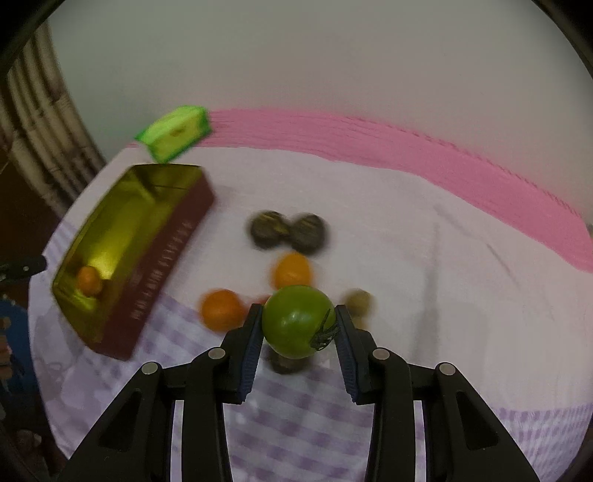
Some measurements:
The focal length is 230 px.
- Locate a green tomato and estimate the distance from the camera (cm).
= (x=297, y=321), 9.2 cm
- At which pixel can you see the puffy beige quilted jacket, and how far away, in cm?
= puffy beige quilted jacket not found
